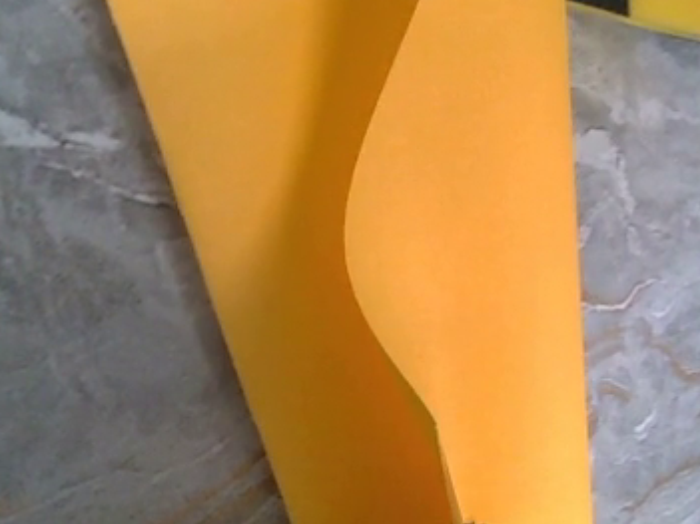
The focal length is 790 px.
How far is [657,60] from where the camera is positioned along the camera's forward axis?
143 mm

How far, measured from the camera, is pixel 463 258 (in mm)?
98

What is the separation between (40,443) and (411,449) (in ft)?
0.13

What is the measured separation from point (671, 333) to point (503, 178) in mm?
58

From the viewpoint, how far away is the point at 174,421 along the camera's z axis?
0.09 metres

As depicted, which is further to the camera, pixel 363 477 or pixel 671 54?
pixel 671 54

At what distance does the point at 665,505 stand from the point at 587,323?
0.125 feet

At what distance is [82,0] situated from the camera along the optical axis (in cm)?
8.8

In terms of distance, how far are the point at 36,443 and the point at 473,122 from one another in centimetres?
6.2

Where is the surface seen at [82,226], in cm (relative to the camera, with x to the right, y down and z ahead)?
(-2.8, -0.4, 8.6)

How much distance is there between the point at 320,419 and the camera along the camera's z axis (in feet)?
0.29

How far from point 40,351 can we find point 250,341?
0.069ft

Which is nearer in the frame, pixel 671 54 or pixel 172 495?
pixel 172 495

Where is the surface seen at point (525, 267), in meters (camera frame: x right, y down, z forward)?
(0.024, 0.001, 0.105)

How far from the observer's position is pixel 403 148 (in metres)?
0.10

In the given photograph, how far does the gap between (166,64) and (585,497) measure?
0.278 feet

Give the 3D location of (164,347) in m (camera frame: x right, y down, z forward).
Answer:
(-0.020, 0.009, 0.089)

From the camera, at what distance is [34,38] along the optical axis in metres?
0.09

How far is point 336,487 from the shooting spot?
90 mm

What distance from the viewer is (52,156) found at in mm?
85
